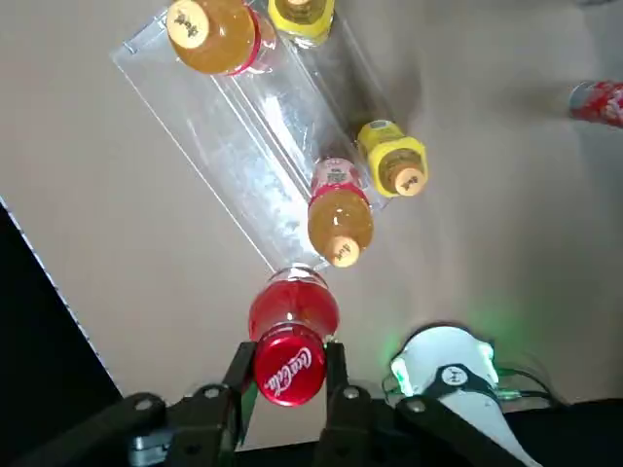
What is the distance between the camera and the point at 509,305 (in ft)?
2.216

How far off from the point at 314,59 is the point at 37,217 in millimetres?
531

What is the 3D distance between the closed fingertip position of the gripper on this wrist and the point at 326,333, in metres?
0.021

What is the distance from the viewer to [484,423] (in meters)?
0.513

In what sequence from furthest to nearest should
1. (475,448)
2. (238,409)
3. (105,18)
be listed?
1. (105,18)
2. (238,409)
3. (475,448)

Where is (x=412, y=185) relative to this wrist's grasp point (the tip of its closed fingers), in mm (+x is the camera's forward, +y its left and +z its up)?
(208, -104, 102)

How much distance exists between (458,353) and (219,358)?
1.480 ft

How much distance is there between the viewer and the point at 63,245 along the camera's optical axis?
66.1cm

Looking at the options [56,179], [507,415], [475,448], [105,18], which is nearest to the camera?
[475,448]

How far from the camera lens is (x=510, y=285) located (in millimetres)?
658

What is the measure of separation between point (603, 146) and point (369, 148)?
0.377 metres

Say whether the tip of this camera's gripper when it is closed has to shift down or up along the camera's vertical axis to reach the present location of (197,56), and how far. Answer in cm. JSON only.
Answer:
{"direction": "up", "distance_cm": 18.8}

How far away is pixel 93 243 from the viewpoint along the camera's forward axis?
65.7 centimetres

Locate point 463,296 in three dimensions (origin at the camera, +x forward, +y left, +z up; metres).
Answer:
(0.671, -0.269, -0.102)

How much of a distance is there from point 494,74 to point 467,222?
222 mm

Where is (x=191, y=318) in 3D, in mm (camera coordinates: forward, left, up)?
(716, 231, -151)

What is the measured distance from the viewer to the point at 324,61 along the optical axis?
52.1 cm

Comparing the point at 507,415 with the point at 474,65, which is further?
the point at 507,415

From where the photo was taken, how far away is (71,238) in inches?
25.73

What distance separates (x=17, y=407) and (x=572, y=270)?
3.205ft

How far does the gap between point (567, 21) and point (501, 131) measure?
15.1 centimetres

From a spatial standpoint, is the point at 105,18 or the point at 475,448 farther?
the point at 105,18

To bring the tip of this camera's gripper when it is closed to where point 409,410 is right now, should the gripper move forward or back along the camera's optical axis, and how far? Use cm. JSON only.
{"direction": "back", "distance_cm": 5.6}

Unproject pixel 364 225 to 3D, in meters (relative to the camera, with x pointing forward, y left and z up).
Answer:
(0.345, -0.047, 0.013)

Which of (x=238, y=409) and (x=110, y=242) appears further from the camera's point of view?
(x=110, y=242)

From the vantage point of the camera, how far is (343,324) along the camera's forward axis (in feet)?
2.314

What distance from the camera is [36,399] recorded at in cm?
66.8
